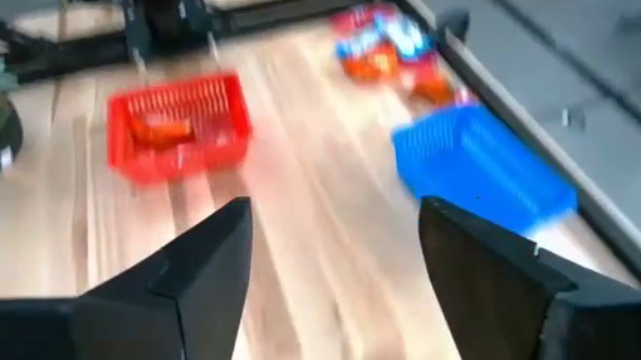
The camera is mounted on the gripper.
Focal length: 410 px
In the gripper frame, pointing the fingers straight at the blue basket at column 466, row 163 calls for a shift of 17.8 centimeters right and 13.2 centimeters down.
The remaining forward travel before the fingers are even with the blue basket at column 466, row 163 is 34.1 centimeters.
